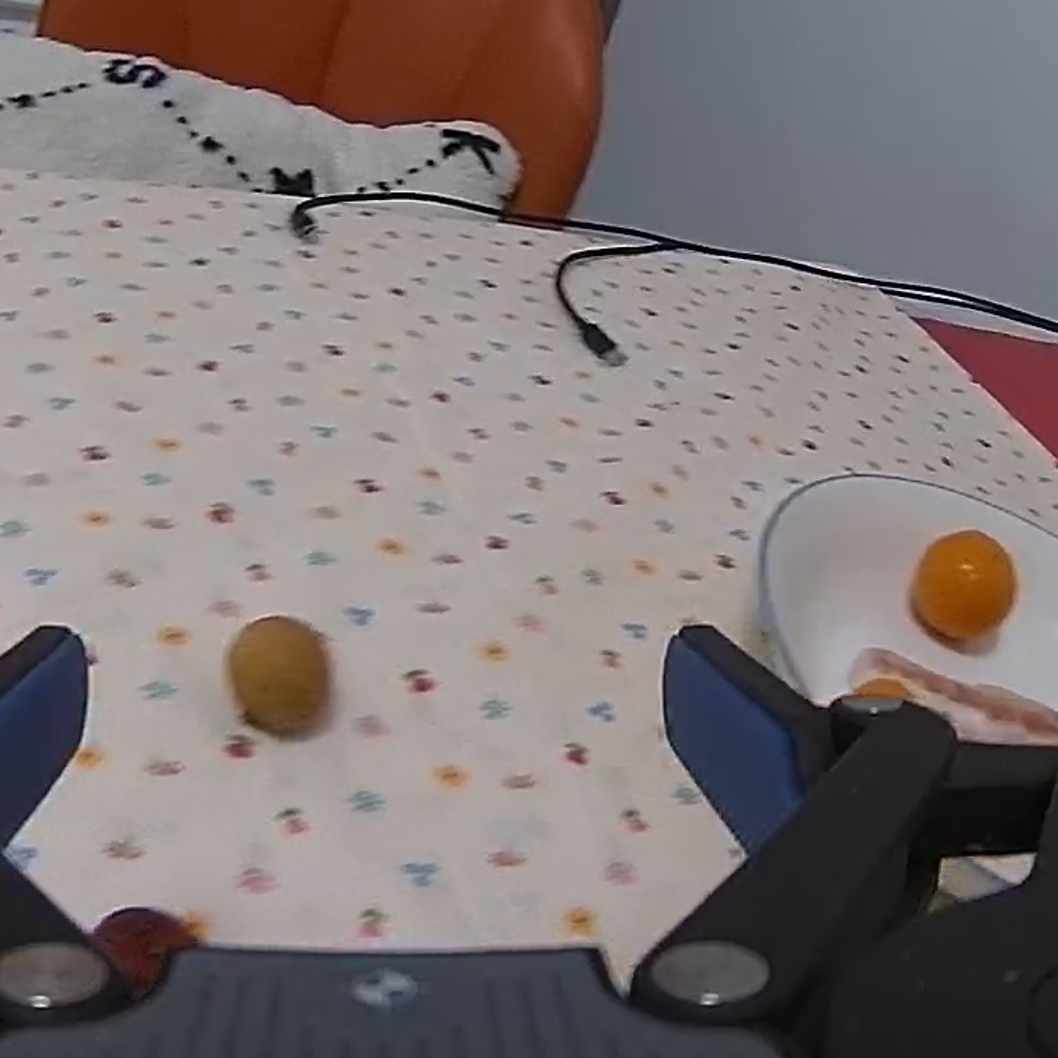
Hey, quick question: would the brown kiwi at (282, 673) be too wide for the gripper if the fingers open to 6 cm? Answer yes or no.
no
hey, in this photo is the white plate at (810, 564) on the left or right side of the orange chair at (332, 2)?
right
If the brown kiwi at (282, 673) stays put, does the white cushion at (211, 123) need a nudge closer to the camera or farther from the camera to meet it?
closer
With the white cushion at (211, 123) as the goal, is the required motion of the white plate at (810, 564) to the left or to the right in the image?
left
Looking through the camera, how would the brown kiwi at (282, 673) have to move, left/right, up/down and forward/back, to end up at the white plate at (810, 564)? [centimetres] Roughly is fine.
right by 16; up by 1; forward by 8
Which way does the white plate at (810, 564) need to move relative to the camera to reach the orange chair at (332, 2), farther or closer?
farther
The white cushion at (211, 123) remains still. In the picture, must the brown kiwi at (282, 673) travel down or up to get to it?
up
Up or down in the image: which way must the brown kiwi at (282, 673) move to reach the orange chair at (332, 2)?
up
